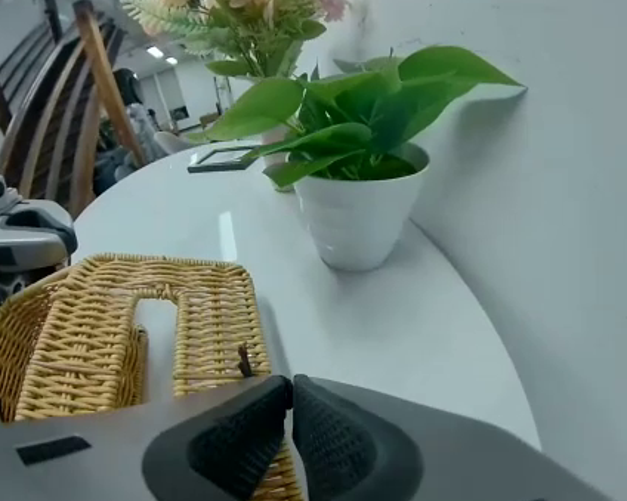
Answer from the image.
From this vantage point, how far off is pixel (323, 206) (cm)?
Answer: Approximately 16.0 cm
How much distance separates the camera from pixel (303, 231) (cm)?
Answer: Approximately 27.1 cm
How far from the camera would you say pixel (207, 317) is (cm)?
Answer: Approximately 13.5 cm
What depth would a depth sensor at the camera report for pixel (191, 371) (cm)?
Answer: Approximately 10.3 cm
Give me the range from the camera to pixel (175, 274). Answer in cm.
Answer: Approximately 15.2 cm
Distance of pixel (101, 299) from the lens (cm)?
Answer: Approximately 11.2 cm
